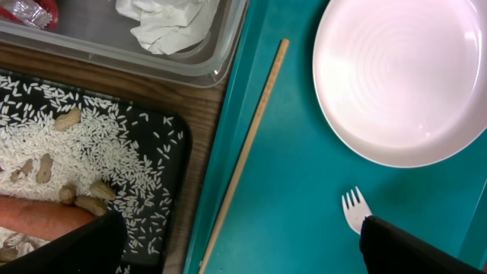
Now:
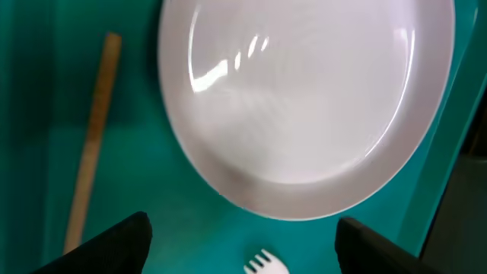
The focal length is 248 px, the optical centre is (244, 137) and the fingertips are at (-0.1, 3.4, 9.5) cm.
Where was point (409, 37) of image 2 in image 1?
[477, 39]
